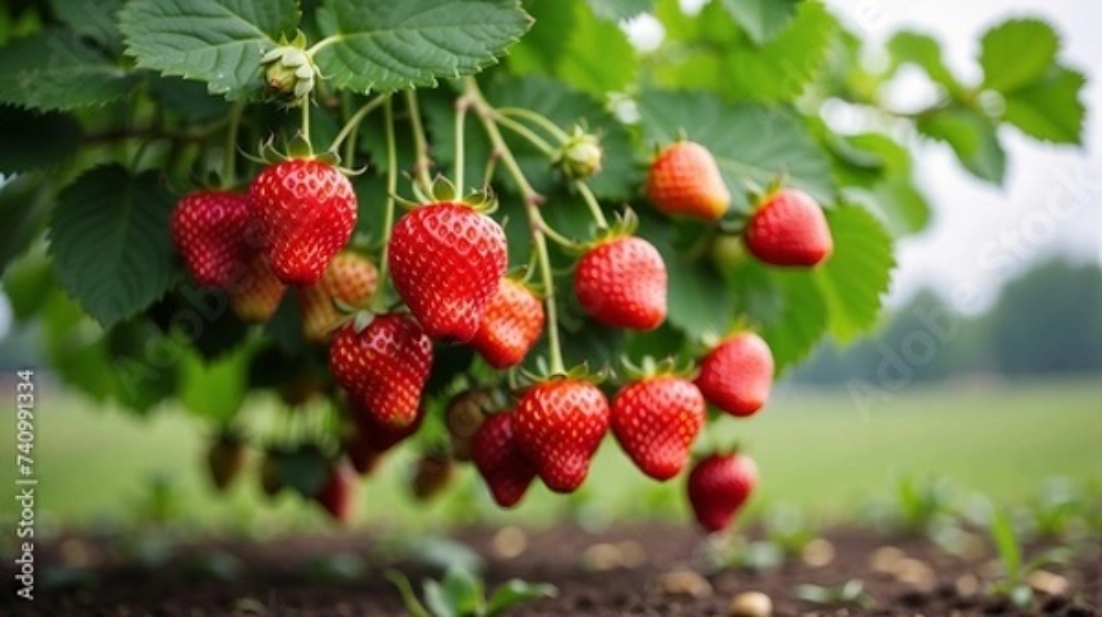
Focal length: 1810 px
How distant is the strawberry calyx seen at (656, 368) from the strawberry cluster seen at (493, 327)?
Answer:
0.062 m
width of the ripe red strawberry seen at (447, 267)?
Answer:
0.030 m
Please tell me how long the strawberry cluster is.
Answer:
0.163 m
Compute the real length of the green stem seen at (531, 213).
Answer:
0.089 m
